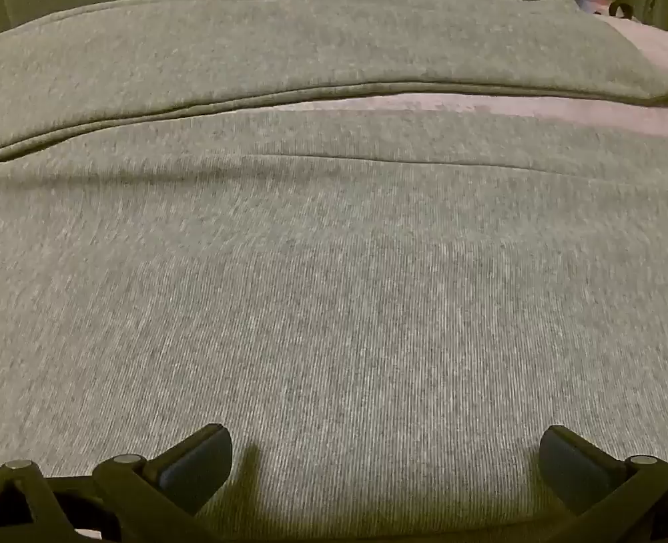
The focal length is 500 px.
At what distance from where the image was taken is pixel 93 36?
14.02 inches

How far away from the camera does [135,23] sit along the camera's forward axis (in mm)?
355

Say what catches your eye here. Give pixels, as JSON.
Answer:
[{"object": "pants", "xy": [352, 274]}]

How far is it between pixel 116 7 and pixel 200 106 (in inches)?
8.69

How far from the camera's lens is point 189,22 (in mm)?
336

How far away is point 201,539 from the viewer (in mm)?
63

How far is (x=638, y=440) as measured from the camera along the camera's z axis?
0.456 feet

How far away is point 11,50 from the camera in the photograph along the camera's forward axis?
364 millimetres

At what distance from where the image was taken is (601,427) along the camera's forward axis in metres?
0.144

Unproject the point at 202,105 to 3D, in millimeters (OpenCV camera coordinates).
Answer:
(-78, -98, 274)

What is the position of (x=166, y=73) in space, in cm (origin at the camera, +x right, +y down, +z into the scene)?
(-11.0, -12.9, 29.4)

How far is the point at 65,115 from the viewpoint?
0.903 ft
